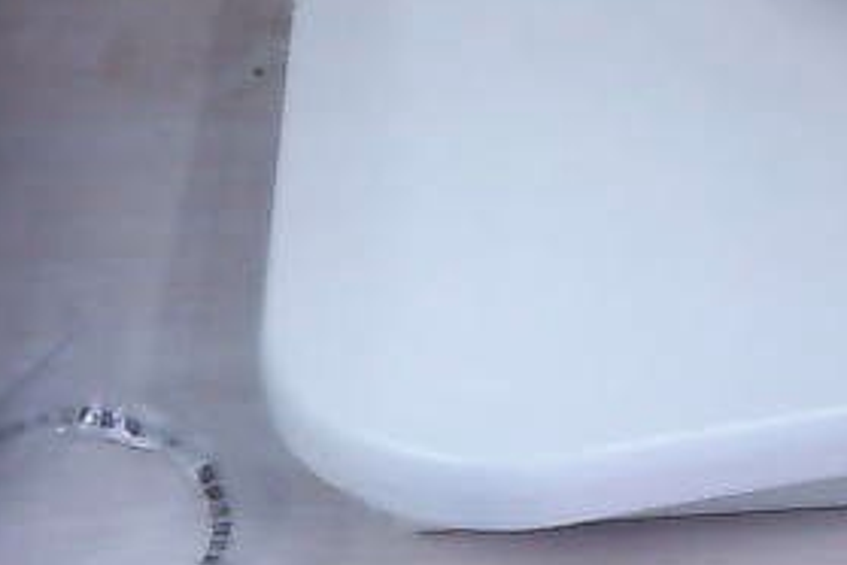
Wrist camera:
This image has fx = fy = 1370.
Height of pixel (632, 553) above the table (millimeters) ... 0
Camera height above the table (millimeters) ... 216
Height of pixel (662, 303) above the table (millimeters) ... 53
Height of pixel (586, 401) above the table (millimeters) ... 53
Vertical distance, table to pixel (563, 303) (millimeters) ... 53
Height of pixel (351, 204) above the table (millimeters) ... 53
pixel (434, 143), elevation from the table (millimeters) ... 53
